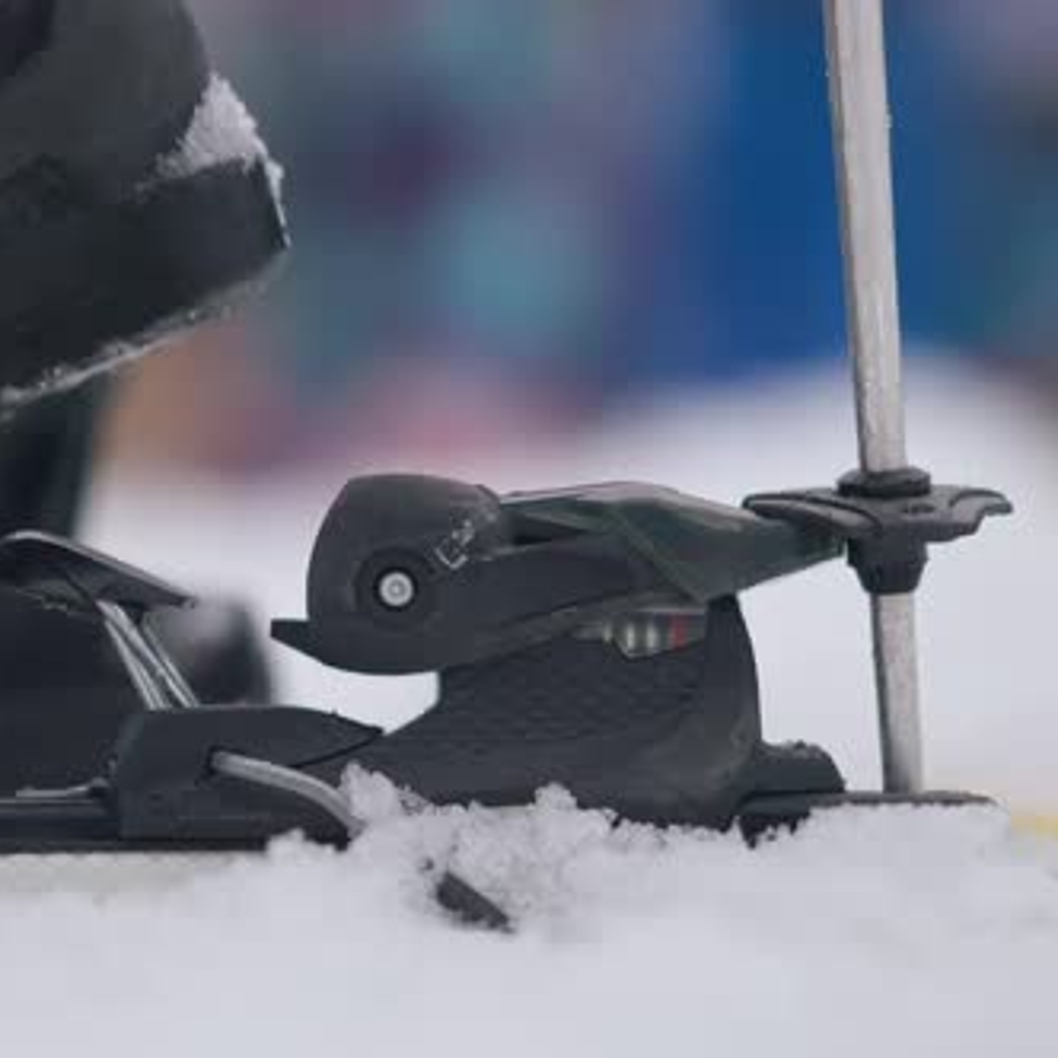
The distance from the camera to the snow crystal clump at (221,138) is 0.69 meters.
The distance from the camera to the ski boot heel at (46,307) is 0.69 meters.
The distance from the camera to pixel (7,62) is 0.67 meters.
